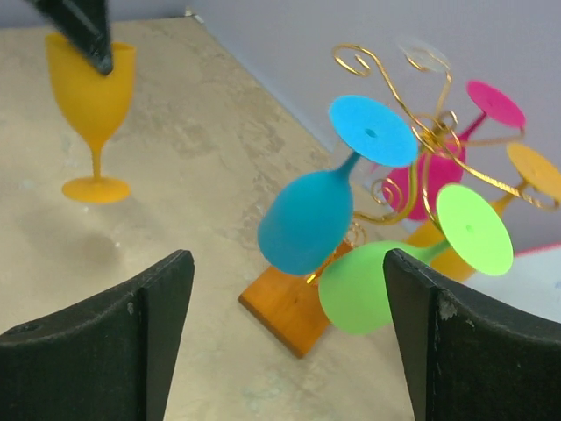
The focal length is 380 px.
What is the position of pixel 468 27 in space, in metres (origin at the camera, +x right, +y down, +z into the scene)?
(0.289, -0.281, 0.576)

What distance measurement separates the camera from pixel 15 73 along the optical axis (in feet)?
2.086

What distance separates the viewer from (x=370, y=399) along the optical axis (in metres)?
0.520

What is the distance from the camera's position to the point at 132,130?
65.4cm

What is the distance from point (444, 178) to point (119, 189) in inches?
15.23

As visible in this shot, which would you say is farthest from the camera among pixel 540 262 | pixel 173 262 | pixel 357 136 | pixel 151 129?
pixel 151 129

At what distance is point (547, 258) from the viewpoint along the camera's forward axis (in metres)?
0.558

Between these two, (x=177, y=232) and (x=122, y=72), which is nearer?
(x=122, y=72)

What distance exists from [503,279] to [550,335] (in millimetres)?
596

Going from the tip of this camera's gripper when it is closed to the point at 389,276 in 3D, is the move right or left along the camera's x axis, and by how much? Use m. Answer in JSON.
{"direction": "right", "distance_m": 0.038}

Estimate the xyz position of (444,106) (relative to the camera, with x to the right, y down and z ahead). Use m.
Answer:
(0.281, -0.178, 0.643)

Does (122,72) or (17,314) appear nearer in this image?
(122,72)

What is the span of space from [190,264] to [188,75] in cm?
73.4

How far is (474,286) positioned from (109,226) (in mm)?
555

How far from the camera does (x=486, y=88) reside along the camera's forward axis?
0.416m

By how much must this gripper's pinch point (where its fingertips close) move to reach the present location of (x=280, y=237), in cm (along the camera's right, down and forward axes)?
(-0.3, 0.7, 20.8)

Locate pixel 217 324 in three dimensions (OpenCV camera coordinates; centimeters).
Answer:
(-8.3, 15.1, 50.7)

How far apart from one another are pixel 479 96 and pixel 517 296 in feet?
1.053

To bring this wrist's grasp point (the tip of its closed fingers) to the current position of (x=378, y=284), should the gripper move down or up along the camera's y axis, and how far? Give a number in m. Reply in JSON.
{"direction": "down", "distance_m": 0.047}

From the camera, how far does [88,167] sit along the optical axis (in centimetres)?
57.9

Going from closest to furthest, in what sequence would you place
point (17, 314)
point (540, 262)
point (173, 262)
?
point (173, 262)
point (17, 314)
point (540, 262)

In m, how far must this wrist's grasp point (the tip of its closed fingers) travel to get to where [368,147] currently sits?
0.151

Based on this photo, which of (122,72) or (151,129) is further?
(151,129)

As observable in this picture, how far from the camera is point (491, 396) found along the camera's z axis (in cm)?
6.9

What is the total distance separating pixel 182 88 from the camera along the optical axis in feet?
2.514

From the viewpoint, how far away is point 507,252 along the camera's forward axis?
27.8cm

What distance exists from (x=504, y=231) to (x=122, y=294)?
287 millimetres
